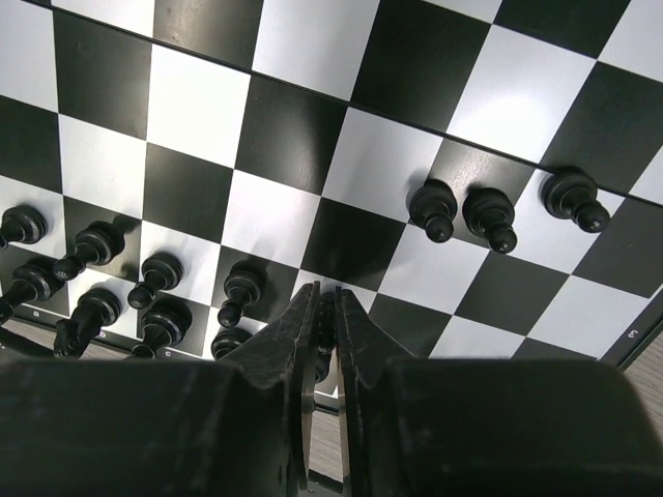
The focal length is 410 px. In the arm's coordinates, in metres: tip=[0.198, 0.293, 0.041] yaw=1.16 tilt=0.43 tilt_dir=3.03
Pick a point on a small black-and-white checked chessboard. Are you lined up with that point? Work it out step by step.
Small black-and-white checked chessboard: at (143, 121)
Going straight down, the gripper lands at: (328, 283)
Gap right in the image ≈ -0.063 m
Gap up in the image ≈ 0.060 m
Image right, in the arm's axes = (cos(yaw), sin(yaw)) = (cos(1.16), sin(1.16)) = (0.399, 0.917)
Image up, in the arm's axes = (-sin(yaw), cos(yaw)) = (-0.917, 0.399)
Move = gap right × image right + gap up × image up = -0.063 × (0.399, 0.917) + 0.060 × (-0.917, 0.399) = (-0.080, -0.034) m
Target = tip + move = (0.198, 0.293) + (-0.080, -0.034) = (0.118, 0.259) m
Distance to move = √((-0.080)² + (-0.034)²) = 0.087 m
Lined up (within 0.02 m)? 0.087 ≥ 0.02, so no
